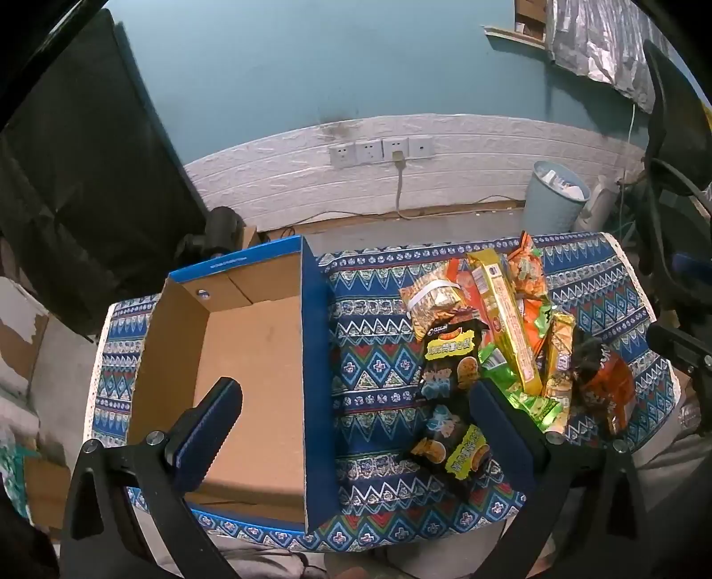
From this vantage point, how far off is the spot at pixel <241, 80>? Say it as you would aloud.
five hundred five millimetres

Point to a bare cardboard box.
<248, 356>

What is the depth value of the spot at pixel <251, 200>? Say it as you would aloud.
eight hundred fifty-three millimetres

